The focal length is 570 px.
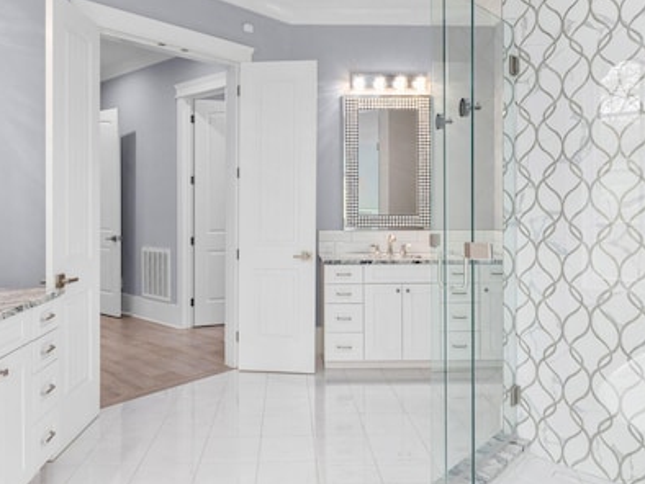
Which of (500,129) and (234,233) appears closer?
(500,129)

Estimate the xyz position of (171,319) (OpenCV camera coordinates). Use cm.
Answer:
(-151, 77, 570)

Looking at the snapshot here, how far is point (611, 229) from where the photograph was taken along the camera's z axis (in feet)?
7.63

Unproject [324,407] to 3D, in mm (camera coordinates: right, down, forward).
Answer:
(11, 1011, 3570)

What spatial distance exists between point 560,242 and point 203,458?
1.95 meters

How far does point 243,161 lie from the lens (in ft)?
13.7

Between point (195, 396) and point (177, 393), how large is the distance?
0.47 ft

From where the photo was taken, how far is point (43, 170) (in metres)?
2.90

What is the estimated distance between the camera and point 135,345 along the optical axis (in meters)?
4.95

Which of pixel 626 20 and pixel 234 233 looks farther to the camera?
pixel 234 233

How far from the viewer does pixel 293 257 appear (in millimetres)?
4189

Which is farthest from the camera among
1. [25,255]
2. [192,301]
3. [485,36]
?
[192,301]

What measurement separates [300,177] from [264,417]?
1.69 m

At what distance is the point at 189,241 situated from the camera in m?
5.54

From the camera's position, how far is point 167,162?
564cm

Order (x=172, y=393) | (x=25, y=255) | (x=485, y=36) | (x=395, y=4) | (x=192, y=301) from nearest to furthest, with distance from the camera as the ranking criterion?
(x=485, y=36) < (x=25, y=255) < (x=172, y=393) < (x=395, y=4) < (x=192, y=301)

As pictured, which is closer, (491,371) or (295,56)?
(491,371)

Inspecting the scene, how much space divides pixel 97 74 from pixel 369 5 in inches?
94.3

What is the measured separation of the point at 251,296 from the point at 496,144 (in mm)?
2381

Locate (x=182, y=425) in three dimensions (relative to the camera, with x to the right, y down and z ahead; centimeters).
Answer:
(-78, 102, 323)

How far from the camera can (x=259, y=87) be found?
413 cm

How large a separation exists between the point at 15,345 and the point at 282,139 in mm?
2466

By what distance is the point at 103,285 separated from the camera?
623cm
